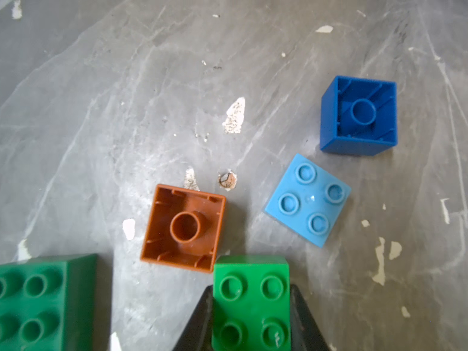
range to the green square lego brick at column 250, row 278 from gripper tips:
1.8 centimetres
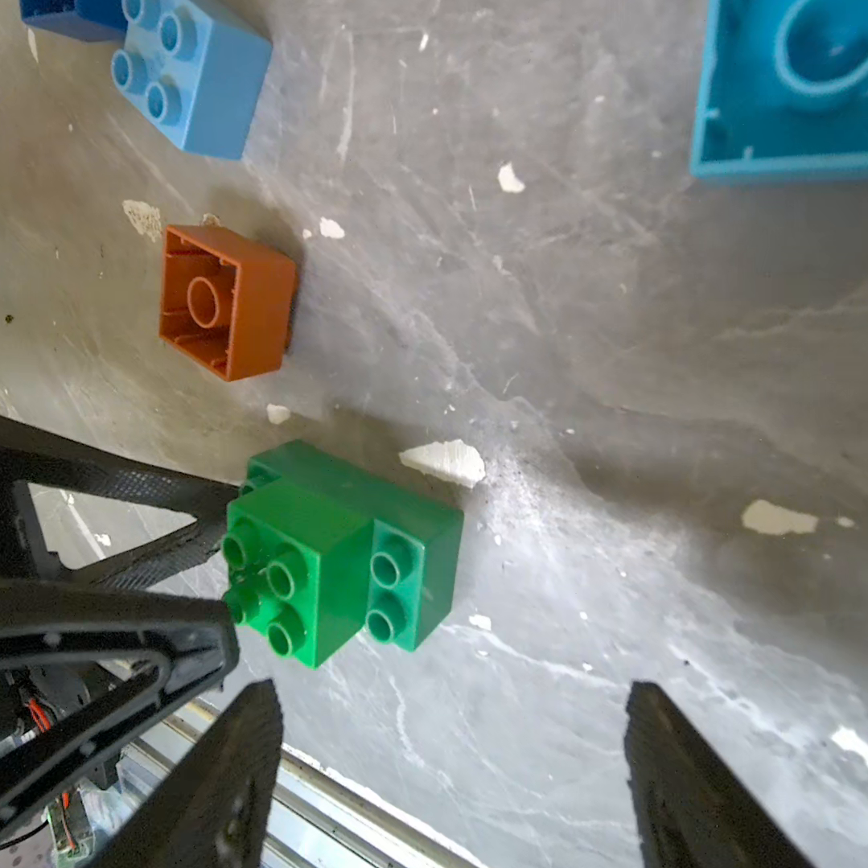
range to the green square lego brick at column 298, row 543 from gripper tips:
4.8 centimetres
